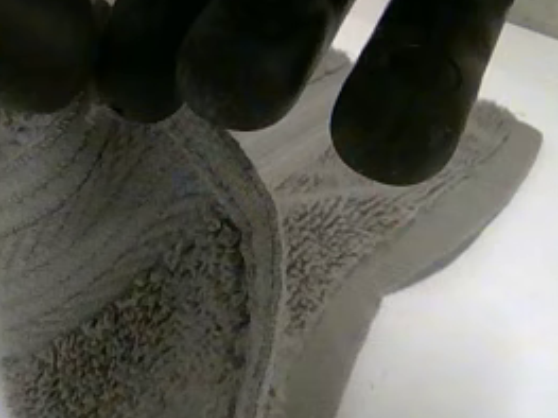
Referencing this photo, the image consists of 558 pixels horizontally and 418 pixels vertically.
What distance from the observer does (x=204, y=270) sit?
0.516 feet

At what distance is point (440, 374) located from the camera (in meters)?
0.241

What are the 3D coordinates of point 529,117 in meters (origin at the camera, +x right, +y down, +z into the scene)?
(0.133, -0.050, 0.481)

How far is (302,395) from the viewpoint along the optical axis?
0.706ft

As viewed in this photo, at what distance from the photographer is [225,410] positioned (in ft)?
0.497

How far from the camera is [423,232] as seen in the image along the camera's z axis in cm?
30.7

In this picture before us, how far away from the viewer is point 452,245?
310 millimetres

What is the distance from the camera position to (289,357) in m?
0.227

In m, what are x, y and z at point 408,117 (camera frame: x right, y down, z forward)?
(0.016, -0.012, 0.112)

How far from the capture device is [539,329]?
0.279 metres

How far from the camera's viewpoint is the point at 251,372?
0.503 feet

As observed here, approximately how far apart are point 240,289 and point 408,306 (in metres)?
0.123

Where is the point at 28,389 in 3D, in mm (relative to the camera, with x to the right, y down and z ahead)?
(-51, 37, 166)
